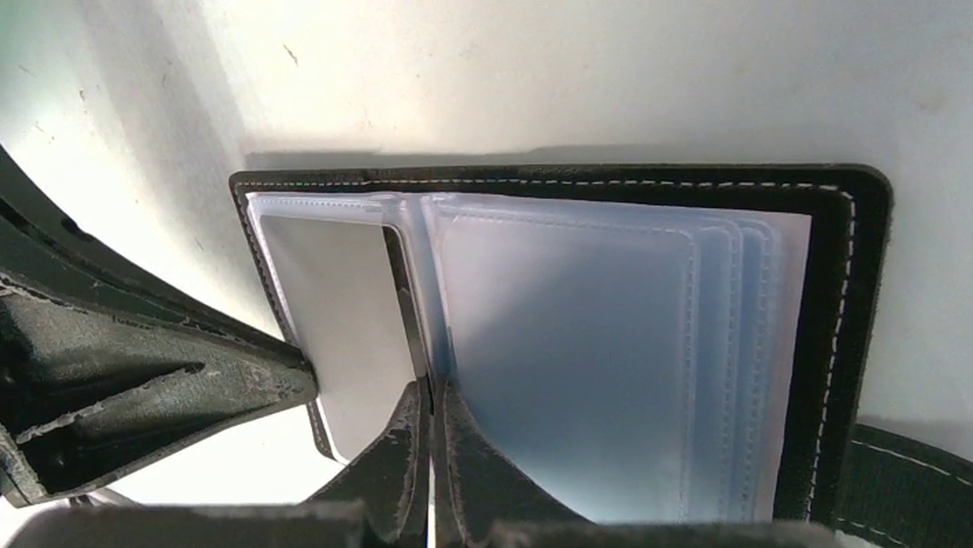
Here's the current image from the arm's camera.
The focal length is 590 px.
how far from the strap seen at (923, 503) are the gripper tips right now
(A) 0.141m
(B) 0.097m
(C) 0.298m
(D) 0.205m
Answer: (B) 0.097m
